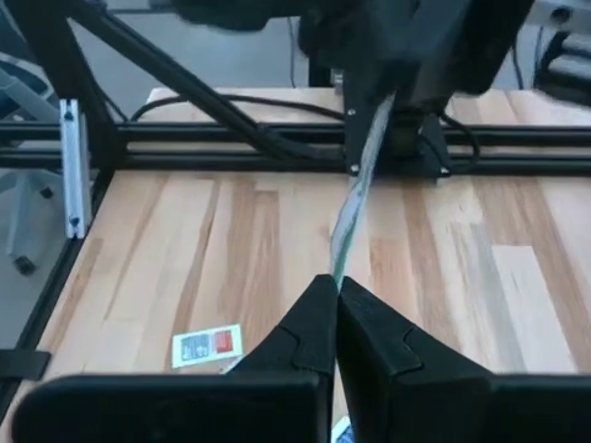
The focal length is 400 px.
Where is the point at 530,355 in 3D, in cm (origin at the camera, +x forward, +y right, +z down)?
(35.7, 21.2, 12.1)

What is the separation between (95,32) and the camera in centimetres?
37.2

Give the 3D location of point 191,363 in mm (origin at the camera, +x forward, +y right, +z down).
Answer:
(361, -94, 129)

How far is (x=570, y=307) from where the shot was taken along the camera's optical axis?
0.384 m

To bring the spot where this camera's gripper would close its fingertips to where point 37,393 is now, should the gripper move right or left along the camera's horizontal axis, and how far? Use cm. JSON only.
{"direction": "left", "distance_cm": 3.4}

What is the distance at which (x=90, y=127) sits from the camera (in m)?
0.460

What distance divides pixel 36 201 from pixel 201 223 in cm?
149.7

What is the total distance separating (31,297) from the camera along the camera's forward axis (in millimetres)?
1354

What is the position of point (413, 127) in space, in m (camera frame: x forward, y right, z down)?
(0.455, 0.134, -0.107)

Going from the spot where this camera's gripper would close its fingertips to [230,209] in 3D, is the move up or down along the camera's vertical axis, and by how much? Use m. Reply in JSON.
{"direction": "up", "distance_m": 0.033}

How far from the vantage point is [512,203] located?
464 mm

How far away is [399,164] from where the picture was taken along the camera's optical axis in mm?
481

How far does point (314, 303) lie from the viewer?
0.284 ft

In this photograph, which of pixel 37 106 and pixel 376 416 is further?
pixel 37 106

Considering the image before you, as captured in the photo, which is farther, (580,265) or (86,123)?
(86,123)

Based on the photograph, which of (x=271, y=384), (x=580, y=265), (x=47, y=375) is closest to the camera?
(x=271, y=384)

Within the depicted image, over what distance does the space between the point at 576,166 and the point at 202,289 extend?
1.516 ft

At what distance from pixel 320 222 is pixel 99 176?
28.7cm

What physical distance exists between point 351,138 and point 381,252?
0.157 meters

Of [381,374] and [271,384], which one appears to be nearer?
[271,384]

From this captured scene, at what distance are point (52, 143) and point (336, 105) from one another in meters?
0.396

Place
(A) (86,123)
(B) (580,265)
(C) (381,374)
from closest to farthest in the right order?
(C) (381,374), (B) (580,265), (A) (86,123)

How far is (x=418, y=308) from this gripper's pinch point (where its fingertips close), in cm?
30.6

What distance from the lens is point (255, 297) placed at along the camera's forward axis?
400 millimetres

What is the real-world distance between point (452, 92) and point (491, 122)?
0.460m

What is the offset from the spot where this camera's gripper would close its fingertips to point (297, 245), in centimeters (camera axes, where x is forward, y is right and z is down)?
(32.9, -0.9, 0.7)

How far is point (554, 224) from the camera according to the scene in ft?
1.456
